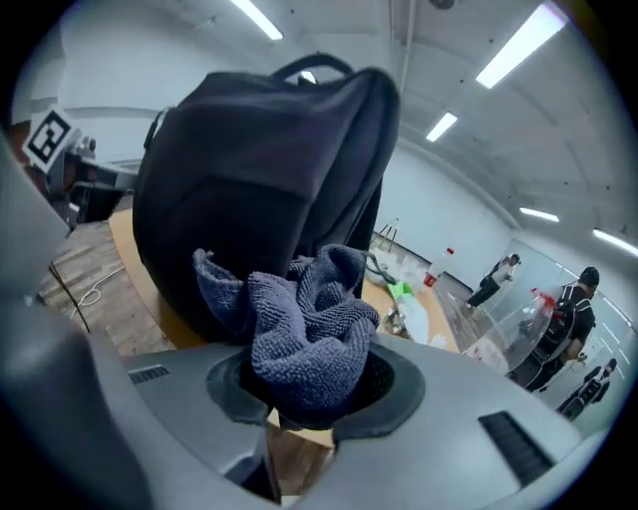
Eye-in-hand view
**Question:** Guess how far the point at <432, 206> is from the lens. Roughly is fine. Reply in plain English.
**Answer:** Roughly 11 ft from the viewpoint.

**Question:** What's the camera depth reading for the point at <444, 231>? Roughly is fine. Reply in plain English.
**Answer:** It's roughly 12 ft from the lens.

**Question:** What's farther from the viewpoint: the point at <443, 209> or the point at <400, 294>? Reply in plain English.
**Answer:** The point at <443, 209> is the farther one.

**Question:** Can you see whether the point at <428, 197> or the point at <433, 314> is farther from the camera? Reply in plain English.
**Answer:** The point at <428, 197>, by depth.

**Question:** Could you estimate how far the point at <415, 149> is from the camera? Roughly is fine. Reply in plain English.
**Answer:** The camera is 10 ft from the point at <415, 149>.

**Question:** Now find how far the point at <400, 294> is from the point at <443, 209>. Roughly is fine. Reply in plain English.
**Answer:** I get 15 ft.

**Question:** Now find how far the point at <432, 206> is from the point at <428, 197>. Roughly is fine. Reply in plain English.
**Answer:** Roughly 1 ft.

